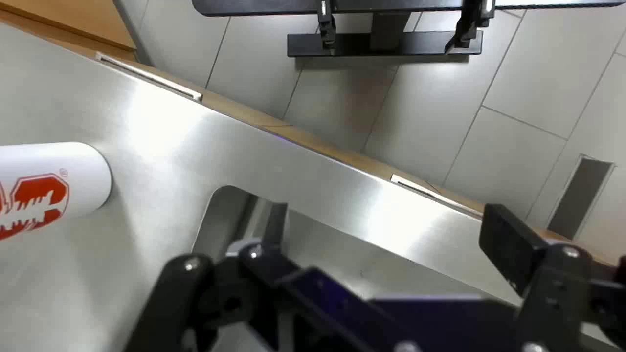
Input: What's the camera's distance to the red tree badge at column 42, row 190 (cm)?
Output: 37 centimeters
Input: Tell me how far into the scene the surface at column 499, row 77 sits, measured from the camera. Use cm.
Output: 120 centimeters
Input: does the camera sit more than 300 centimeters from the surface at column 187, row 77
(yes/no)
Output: No
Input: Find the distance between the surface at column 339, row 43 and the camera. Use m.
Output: 1.15 meters
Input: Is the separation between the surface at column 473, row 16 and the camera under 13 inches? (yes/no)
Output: No
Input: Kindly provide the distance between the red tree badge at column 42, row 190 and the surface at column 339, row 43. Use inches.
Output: 38 inches
